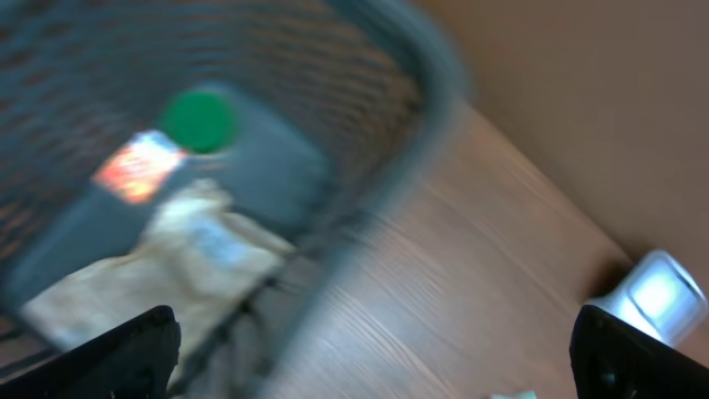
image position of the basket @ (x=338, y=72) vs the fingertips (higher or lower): higher
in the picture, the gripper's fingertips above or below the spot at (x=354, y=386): above
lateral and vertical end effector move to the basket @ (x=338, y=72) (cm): left by 2; up by 3
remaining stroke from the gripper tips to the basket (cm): 30
